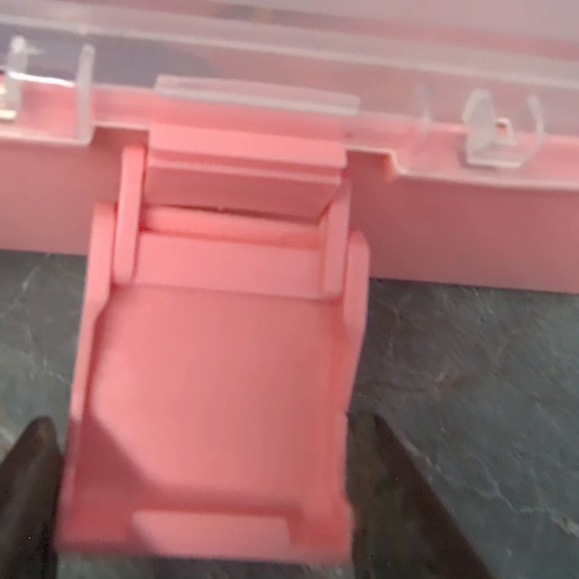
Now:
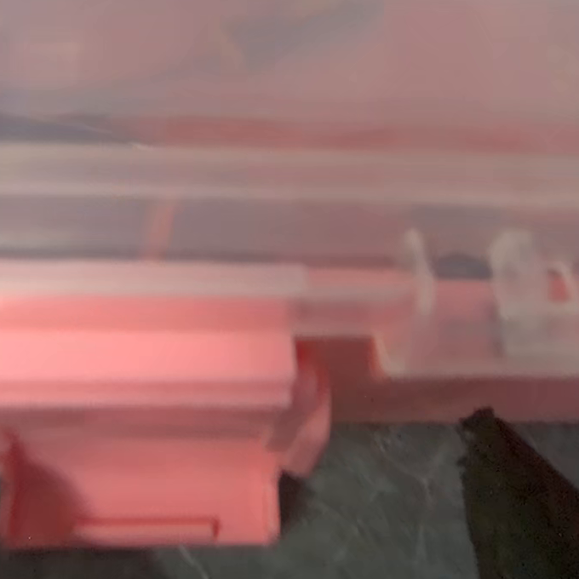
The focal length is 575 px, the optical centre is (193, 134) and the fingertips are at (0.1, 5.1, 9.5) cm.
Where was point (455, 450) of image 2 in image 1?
[420, 294]
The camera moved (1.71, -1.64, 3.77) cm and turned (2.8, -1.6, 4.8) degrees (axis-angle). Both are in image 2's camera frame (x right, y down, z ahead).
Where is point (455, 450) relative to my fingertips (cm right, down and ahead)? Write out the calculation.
Match in image 1: (420, 294)
Lens distortion: small
Corrected for the turn = (420, 294) rotated by (-2.8, 1.6, -4.8) degrees = (456, 306)
Disparity in y = 306 - 450 = -144 px
Pixels from centre = 306 - 134 = 172 px
Depth = (focal length × move down - pixels from centre × move ahead) / disparity = (575 × (-1.64) - 172 × 3.77) / (-144) = (-943 - 648.44) / (-144) = -1591.44 / (-144) = 11.1 cm
Right of the camera ≈ 5.0 cm
Down from the camera ≈ 5.8 cm
Offset = (right, down, depth) - fingertips = (5.0, 5.8, 11.1) - (0.1, 5.1, 9.5) = (4.9, 0.7, 1.6) cm
Between the fingers? maybe
